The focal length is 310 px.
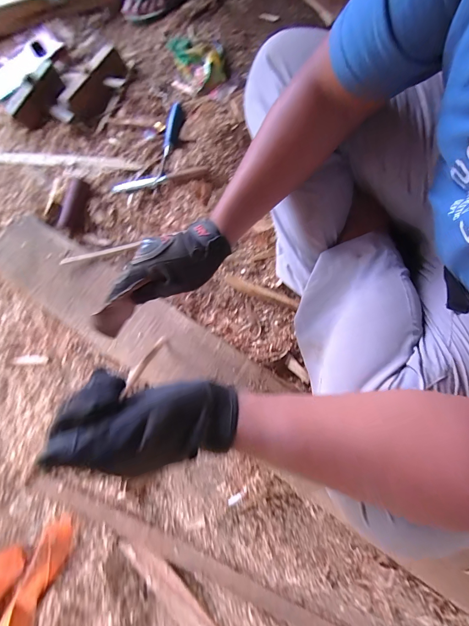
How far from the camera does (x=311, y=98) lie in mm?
323

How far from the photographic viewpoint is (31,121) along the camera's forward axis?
0.680 metres

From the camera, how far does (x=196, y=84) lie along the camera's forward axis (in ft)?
2.181

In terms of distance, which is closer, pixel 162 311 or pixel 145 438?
pixel 145 438

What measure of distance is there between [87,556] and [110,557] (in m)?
0.038

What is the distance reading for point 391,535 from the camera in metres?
0.310

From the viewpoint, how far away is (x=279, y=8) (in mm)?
664

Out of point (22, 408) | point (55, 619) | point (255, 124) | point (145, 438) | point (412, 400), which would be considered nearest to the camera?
point (145, 438)

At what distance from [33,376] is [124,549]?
1.098ft

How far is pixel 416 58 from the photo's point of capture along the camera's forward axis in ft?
0.797

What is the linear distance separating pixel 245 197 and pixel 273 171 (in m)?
0.048

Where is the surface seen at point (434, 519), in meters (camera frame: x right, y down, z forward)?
(0.164, 0.165, 0.261)

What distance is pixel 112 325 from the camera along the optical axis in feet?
1.385

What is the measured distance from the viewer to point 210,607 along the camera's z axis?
54.0cm

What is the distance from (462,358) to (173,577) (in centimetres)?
53.8

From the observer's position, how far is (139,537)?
0.562 meters

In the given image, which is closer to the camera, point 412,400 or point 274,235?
point 412,400

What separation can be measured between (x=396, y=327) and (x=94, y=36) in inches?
39.90

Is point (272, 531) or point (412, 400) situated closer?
point (412, 400)

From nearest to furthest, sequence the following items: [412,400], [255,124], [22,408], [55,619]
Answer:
[412,400], [255,124], [55,619], [22,408]

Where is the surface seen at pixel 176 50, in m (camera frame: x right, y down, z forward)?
(-0.135, -0.623, 0.672)

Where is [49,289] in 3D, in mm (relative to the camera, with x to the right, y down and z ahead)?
(-322, -49, 571)

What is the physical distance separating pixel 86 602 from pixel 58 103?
2.969 feet
